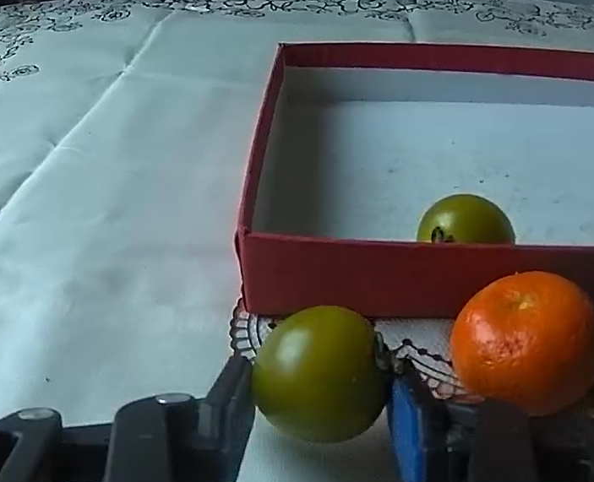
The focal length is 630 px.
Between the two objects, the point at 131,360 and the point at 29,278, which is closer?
the point at 131,360

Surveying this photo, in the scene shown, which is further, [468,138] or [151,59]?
[151,59]

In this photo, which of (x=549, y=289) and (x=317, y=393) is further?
(x=549, y=289)

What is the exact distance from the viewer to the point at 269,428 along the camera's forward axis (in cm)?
17.5

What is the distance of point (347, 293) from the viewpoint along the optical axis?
20.2 cm

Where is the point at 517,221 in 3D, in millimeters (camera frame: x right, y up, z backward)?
(92, 8, -253)

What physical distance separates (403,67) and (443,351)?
0.654 ft

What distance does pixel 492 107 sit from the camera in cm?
34.2

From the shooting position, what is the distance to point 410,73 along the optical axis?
0.344 m

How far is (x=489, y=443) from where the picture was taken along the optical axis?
8.6 cm

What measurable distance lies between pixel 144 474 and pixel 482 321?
0.374ft

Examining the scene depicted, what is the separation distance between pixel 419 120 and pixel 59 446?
276mm

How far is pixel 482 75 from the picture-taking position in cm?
34.2

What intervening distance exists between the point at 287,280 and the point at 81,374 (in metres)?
0.073

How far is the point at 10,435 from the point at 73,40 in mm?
440

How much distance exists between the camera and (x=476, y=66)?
34.1 centimetres

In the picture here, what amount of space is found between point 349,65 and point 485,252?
19.0 cm

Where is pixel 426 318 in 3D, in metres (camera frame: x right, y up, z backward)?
(0.043, -0.026, -0.209)

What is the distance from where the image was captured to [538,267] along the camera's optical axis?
187mm

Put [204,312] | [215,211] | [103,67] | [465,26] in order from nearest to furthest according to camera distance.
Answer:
[204,312] → [215,211] → [103,67] → [465,26]

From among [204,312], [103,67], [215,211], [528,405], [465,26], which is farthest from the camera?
[465,26]

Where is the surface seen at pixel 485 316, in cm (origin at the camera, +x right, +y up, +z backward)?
(5.2, -2.1, -16.8)

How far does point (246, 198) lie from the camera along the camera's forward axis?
0.211 m
